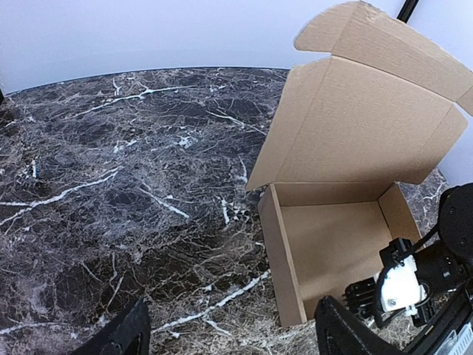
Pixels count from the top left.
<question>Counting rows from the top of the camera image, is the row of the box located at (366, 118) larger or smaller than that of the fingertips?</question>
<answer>The row number is smaller for the box located at (366, 118).</answer>
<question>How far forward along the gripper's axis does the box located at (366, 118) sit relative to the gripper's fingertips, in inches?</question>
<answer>Roughly 8 inches ahead of the tips.</answer>
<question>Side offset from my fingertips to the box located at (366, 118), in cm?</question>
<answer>From here, 15 centimetres right.</answer>
